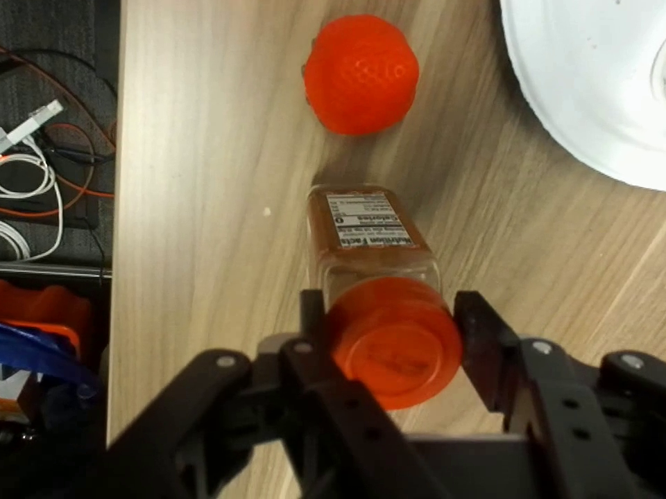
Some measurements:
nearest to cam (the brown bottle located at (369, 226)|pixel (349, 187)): brown bottle located at (369, 226)
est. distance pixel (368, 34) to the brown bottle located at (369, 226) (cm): 7
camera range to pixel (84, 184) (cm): 137
